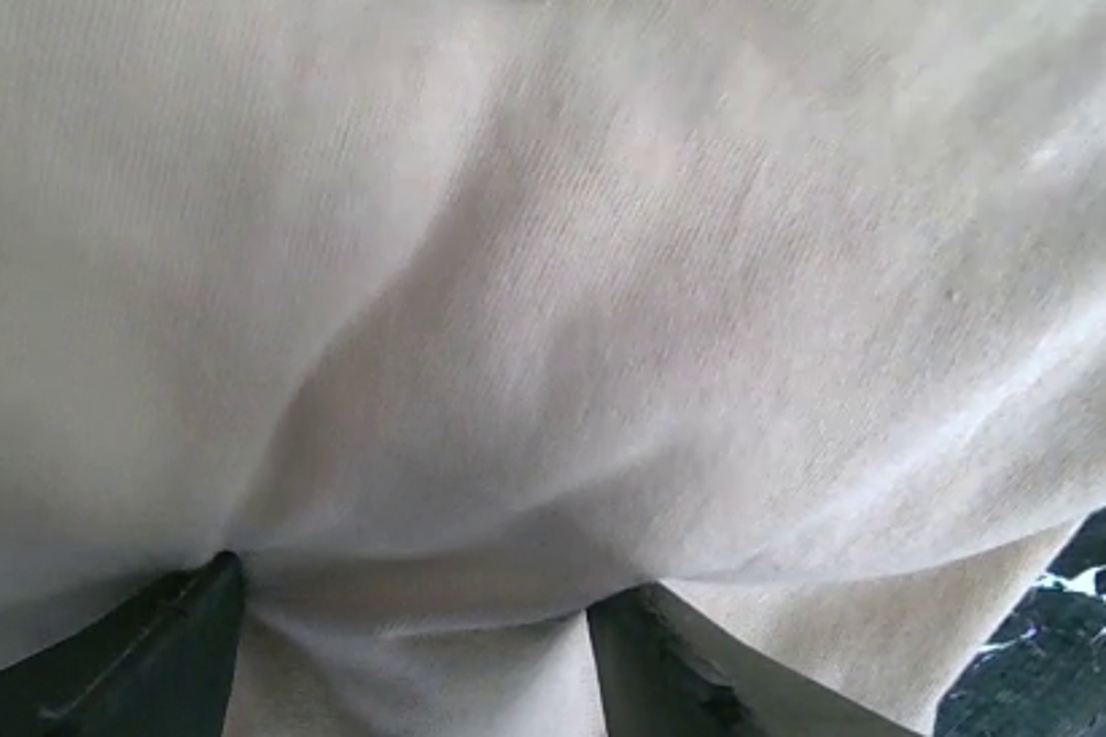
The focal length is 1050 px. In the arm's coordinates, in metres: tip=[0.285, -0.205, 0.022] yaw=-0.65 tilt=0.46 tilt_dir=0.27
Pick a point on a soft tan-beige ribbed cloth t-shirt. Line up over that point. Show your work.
Soft tan-beige ribbed cloth t-shirt: at (79, 200)
Spot straight below the gripper: (407, 586)
Gap right in the image ≈ -0.037 m
Gap up in the image ≈ 0.059 m
Image right, in the arm's axes = (cos(yaw), sin(yaw)) = (cos(-0.65), sin(-0.65)) = (0.796, -0.605)
Image up, in the arm's axes = (-sin(yaw), cos(yaw)) = (0.605, 0.796)
Move = gap right × image right + gap up × image up = -0.037 × (0.796, -0.605) + 0.059 × (0.605, 0.796) = (0.006, 0.069) m
Target = tip + move = (0.285, -0.205) + (0.006, 0.069) = (0.291, -0.136) m
Length of the move = √(0.006² + 0.069²) = 0.069 m
Lined up already (within 0.02 m)? 0.069 ≥ 0.02, so no
